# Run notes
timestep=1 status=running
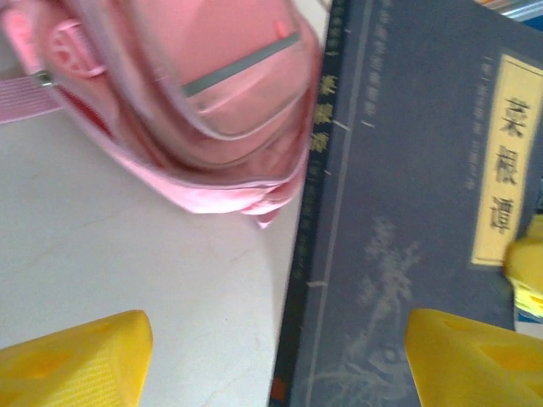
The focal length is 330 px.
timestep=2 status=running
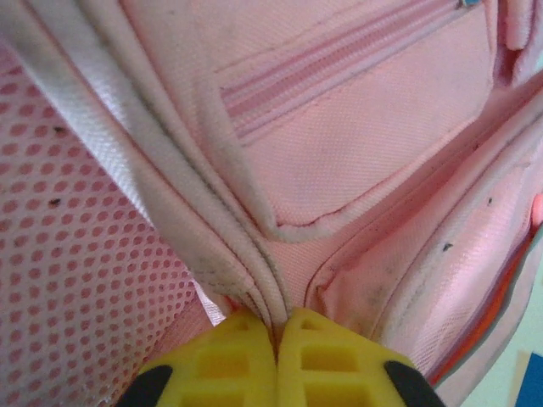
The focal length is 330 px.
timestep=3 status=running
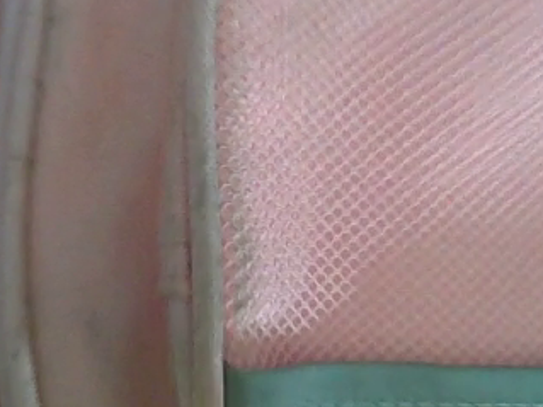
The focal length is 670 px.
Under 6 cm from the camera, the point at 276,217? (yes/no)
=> No.
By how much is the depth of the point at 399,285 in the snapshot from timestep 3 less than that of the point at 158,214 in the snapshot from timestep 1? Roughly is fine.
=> 18 cm.
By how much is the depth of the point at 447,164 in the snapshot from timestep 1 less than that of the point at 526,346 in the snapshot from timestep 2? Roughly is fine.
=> 40 cm.
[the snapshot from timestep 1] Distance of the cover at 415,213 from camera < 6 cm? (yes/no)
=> No.
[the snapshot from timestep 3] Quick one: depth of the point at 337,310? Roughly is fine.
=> About 11 cm.
